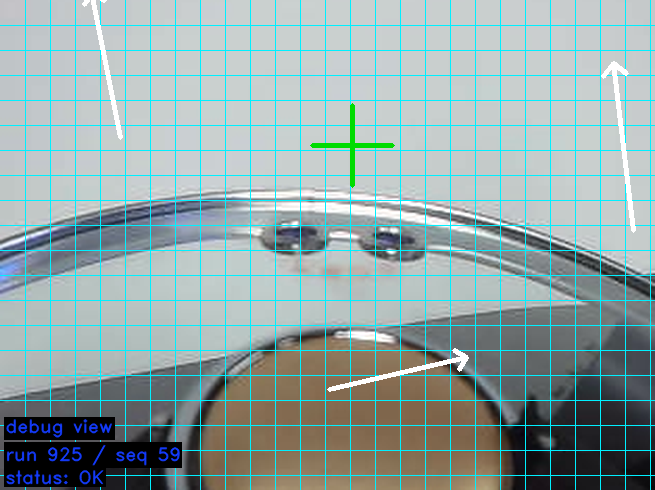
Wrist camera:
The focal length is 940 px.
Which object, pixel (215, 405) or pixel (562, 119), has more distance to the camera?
pixel (562, 119)
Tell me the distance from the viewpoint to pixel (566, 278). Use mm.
approximately 194 mm
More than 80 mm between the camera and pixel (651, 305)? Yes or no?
yes
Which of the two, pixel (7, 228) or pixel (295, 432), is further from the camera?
pixel (7, 228)
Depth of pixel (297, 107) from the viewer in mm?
approximately 829 mm
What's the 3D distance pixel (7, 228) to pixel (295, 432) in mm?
approximately 740 mm
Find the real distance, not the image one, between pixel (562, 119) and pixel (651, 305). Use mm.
approximately 767 mm
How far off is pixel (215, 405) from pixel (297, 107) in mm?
approximately 736 mm
